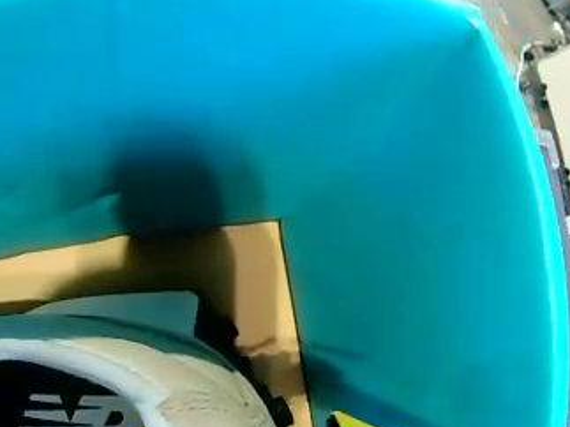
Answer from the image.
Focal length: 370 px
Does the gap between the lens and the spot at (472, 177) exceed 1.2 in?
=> yes
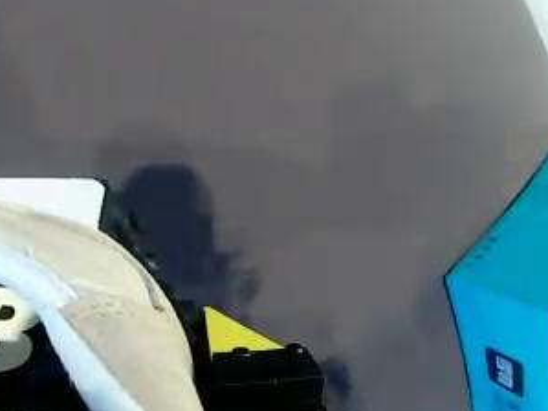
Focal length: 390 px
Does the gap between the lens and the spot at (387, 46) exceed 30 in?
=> no
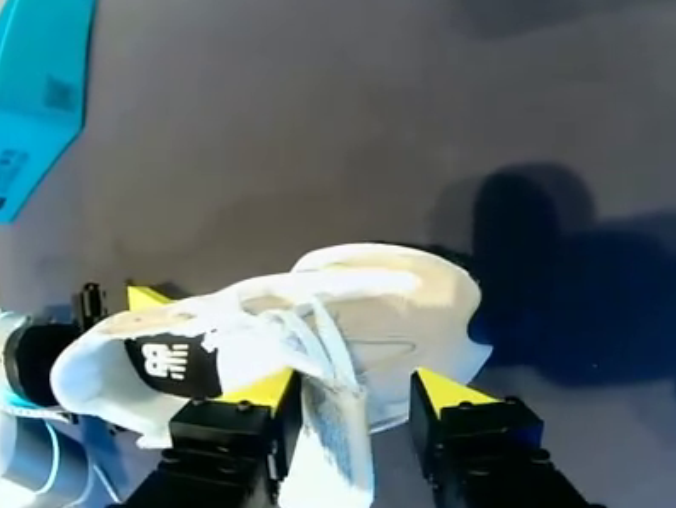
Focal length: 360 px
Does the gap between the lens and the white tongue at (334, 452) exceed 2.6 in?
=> yes
